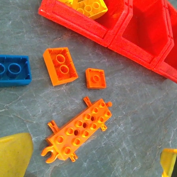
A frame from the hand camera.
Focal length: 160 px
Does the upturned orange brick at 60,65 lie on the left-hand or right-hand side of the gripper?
Left!

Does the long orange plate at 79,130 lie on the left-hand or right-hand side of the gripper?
Left!

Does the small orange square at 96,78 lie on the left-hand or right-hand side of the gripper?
Left!

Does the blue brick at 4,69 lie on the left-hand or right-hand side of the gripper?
Left!

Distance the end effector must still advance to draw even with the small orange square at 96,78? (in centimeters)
Around 16.9 centimeters to go.

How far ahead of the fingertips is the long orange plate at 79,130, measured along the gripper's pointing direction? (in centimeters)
8.7 centimeters more.

